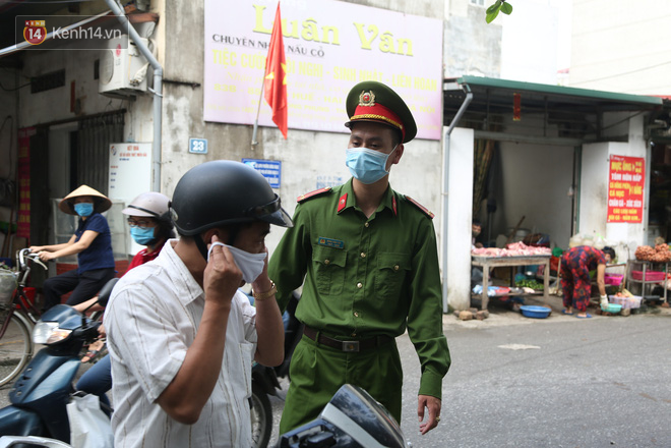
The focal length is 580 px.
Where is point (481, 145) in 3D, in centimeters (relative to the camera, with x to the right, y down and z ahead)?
(326, -176, 1303)

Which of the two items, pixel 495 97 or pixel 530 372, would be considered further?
pixel 495 97

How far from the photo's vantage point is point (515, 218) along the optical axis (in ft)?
46.9

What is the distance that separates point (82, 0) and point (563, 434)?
288 inches

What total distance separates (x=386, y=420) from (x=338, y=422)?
0.20 metres

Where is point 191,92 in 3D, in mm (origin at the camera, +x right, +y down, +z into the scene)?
(-1912, -1750, 7742)

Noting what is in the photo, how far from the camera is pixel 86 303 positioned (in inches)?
182

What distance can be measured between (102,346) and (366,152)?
308cm

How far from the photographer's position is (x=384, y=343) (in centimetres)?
255

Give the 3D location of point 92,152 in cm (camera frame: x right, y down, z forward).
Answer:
(-377, -111, 902)

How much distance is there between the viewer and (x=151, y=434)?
1.45 meters

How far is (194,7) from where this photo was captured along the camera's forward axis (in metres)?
7.67

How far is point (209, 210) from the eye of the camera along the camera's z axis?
5.07 ft

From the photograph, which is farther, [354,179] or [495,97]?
[495,97]

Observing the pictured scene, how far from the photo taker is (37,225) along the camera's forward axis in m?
10.1

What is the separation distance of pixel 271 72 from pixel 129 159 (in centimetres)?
222

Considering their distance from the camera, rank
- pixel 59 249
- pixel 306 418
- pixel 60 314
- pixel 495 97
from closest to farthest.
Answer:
pixel 306 418
pixel 60 314
pixel 59 249
pixel 495 97

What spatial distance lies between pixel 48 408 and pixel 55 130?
8096 millimetres

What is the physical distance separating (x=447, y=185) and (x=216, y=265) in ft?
27.6

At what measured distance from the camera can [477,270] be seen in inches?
418

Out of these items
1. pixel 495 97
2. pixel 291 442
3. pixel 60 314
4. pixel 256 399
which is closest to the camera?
pixel 291 442

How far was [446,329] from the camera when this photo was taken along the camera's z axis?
8.62 meters

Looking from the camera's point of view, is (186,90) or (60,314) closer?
(60,314)
